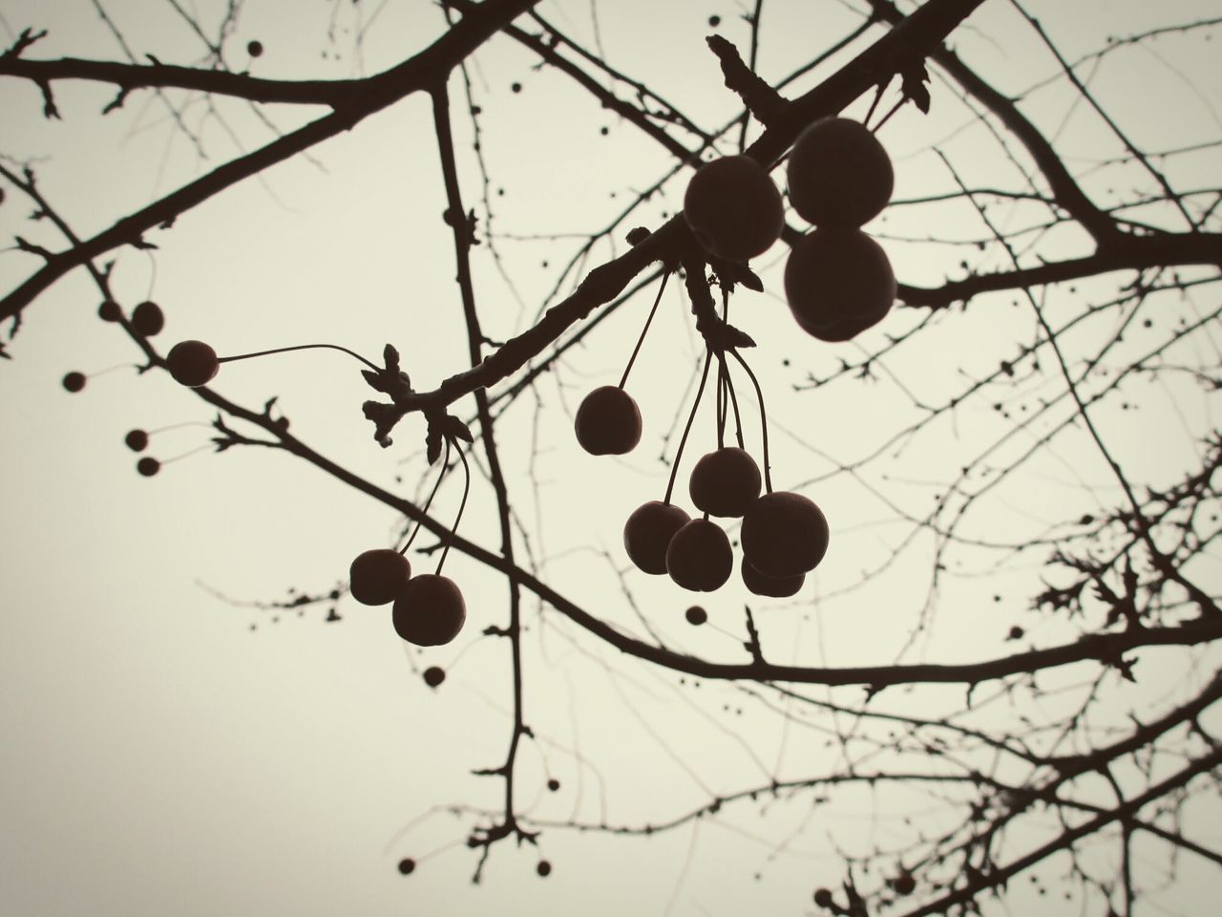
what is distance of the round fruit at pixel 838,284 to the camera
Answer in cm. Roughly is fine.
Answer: 11 cm.
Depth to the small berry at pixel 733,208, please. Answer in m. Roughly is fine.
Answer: 0.11 m.
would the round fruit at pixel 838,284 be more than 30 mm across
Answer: No.
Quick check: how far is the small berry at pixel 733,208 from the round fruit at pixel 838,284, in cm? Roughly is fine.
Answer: 2 cm.
